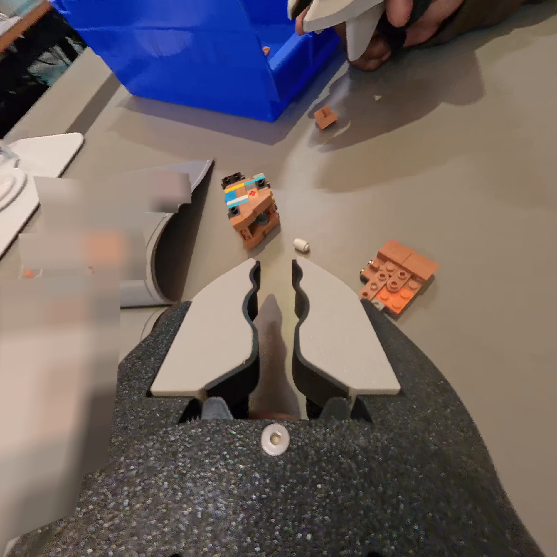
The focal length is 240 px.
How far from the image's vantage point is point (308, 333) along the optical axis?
80 mm

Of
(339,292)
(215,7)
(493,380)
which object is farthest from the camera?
(215,7)

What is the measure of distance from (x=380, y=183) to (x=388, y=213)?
0.03 metres

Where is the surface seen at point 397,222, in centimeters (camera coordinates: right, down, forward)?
(8.6, -4.1, 17.3)

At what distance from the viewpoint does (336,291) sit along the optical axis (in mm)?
100

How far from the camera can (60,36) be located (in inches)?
54.58

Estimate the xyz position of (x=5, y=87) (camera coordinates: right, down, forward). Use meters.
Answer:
(-1.500, -1.047, 1.285)

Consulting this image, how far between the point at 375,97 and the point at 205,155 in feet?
0.60

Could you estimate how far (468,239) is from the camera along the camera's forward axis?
15.6cm

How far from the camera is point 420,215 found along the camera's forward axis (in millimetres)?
171

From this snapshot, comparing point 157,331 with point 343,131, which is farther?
point 343,131

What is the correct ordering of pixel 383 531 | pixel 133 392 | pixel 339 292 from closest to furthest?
pixel 383 531
pixel 133 392
pixel 339 292

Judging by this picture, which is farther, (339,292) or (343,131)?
(343,131)

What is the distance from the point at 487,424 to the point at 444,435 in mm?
96

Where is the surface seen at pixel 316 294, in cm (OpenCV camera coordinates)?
(1.6, 0.6, 9.8)

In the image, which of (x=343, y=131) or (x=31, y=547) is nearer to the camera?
(x=31, y=547)

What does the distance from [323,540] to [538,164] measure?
0.820 feet

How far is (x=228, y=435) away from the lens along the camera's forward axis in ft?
0.17

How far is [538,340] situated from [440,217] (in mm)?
89

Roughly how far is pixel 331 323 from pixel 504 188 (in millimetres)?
179

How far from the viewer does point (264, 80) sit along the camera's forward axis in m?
0.21

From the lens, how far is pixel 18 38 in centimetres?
126.4

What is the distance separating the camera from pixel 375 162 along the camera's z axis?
0.20 m
